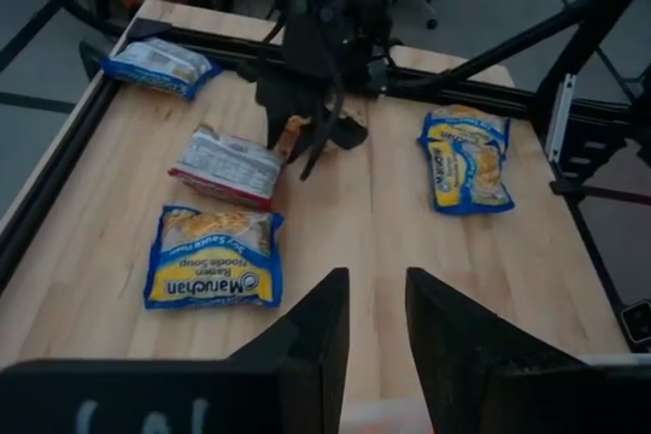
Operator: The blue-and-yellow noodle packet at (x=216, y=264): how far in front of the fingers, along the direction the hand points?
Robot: 27 centimetres.
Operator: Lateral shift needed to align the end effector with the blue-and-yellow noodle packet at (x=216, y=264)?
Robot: 15 centimetres left.
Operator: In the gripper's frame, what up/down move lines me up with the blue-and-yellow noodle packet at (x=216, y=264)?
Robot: 13 centimetres down.
